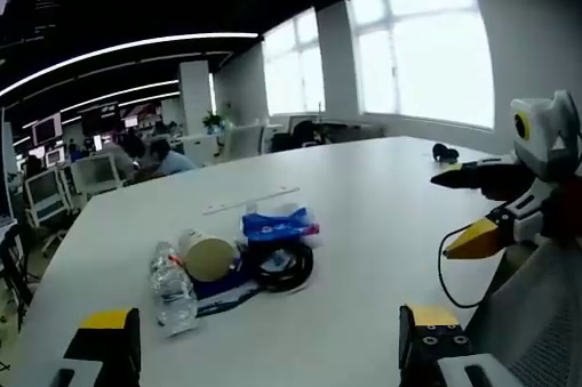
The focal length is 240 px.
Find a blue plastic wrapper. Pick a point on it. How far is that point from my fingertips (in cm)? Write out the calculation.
Where the fingertips would meet: pixel (256, 301), depth ≈ 12.4 cm
Blue plastic wrapper: pixel (291, 226), depth ≈ 43.1 cm
Ahead = object depth − fingertip depth = 43.1 − 12.4 = 30.7 cm
Right of the fingertips ≈ 5.6 cm
Down from the fingertips ≈ -1.8 cm
Total distance = √(ahead² + right² + down²) = √(30.7² + 5.6² + (-1.8)²) = 31.3 cm
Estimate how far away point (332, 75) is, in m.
2.894
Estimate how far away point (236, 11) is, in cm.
310.1
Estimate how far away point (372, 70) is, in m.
2.365
